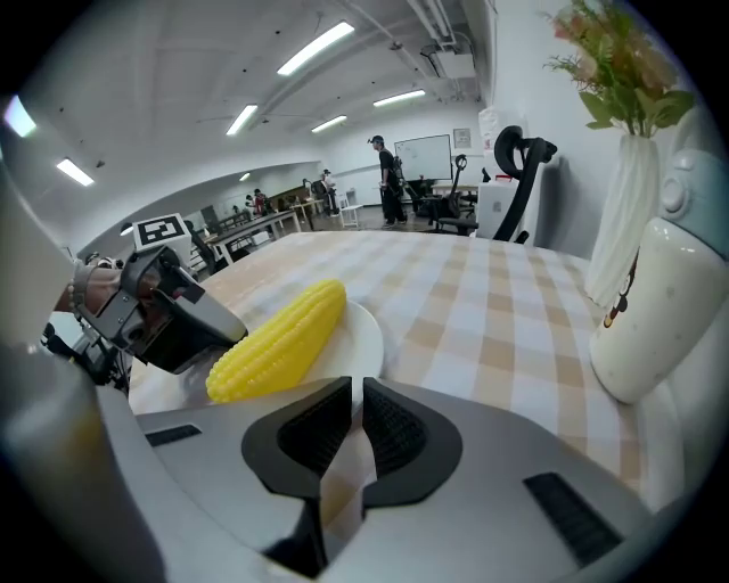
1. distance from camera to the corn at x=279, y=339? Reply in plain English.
It's about 5 inches away.
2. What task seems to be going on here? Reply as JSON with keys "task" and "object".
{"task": "handling food on a plate with grippers", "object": "yellow corn cob"}
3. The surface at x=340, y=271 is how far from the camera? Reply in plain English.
The camera is 10 inches from the surface at x=340, y=271.
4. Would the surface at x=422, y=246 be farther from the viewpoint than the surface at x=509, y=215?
No.
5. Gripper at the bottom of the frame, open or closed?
It's nearly closed, with just a narrow gap between the fingertips.
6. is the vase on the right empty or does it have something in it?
has flowers in it
